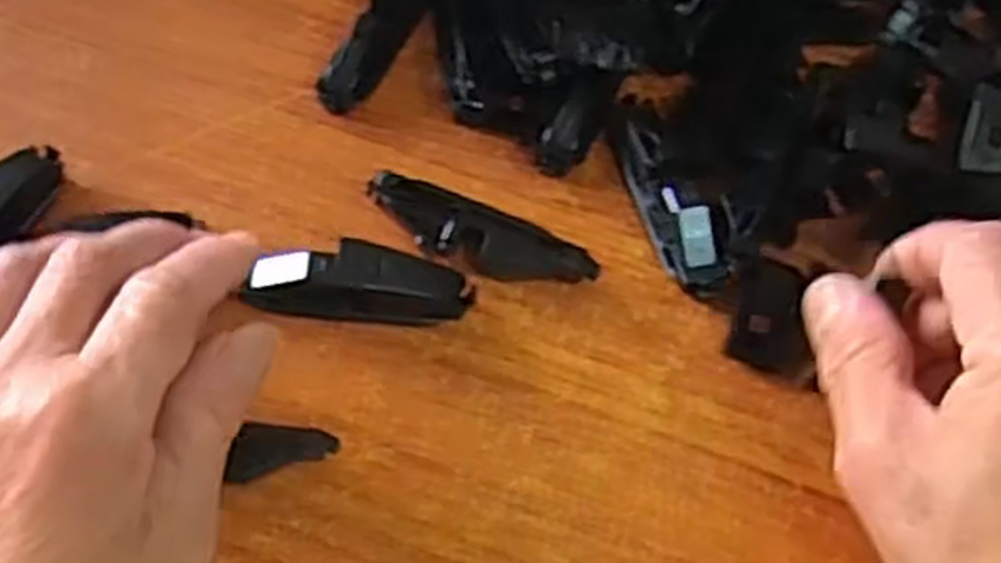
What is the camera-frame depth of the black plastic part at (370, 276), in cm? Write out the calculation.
Edge pixels: (249, 274), (472, 289)
Real size across the line of sight ≈ 7.4 cm
Size in pixels = √((472 − 249)² + (289 − 274)²) = 224 px
Focal length ≈ 1120 px
Distance from the camera = focal length × real size / size in pixels = 1120 × 7.4 / 224 = 37.0 cm
